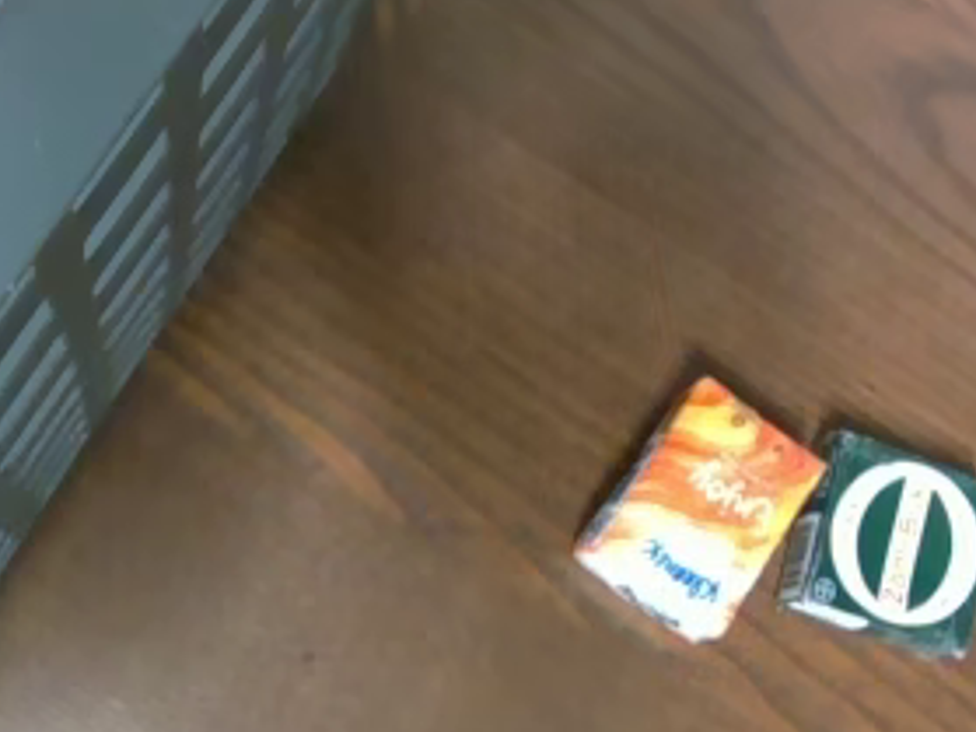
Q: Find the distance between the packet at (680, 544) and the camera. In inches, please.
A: Maybe 14.4 in.
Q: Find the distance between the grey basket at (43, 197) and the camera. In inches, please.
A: Maybe 4.3 in.
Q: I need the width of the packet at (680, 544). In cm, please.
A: 5.1 cm, roughly.
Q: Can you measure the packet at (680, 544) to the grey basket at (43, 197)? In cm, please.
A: It's about 28.5 cm.
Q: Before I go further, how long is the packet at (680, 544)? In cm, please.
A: Best guess, 7.4 cm.
